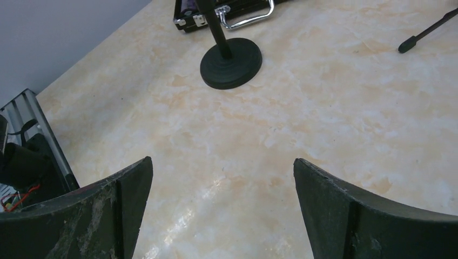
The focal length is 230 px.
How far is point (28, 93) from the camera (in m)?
0.58
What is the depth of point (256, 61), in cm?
38.0
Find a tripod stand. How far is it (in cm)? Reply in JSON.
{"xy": [409, 43], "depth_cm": 31.1}
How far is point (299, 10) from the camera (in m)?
0.43
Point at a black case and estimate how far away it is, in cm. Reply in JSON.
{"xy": [189, 22], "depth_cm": 47.2}
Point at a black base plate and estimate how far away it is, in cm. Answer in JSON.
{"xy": [226, 73], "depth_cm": 38.1}
